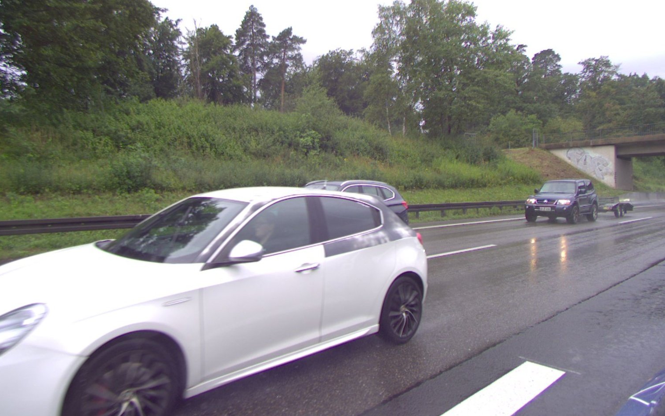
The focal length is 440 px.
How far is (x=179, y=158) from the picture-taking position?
16311 millimetres

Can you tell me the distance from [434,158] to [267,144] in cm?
1287

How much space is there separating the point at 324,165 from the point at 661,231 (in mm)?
12970

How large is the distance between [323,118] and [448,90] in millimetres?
14068

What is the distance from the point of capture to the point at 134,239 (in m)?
3.77

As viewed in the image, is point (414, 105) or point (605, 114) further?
point (605, 114)

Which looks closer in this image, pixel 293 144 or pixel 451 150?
pixel 293 144

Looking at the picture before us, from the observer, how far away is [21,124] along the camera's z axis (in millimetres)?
14954

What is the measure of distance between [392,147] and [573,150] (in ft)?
93.4

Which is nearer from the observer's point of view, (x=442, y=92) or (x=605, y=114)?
(x=442, y=92)

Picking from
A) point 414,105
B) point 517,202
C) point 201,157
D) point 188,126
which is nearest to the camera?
point 201,157

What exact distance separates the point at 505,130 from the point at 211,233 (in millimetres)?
70702

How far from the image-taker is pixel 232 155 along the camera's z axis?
18.8 meters

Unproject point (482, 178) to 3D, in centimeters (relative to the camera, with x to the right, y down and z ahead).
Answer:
(952, -187, 2893)

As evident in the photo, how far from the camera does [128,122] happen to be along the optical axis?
17020mm

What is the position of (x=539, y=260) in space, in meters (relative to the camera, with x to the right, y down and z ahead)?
(4.05, 0.99, 9.09)

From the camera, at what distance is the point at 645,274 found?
7.84 m

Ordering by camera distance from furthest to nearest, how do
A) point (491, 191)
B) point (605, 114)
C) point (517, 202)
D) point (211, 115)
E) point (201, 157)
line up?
point (605, 114)
point (491, 191)
point (517, 202)
point (211, 115)
point (201, 157)

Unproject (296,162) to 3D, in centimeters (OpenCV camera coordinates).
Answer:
(-170, -203, 2031)

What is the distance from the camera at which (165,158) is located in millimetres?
15947

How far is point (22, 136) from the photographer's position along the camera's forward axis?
13.1m

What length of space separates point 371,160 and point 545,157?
2955 centimetres

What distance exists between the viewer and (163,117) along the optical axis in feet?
59.0
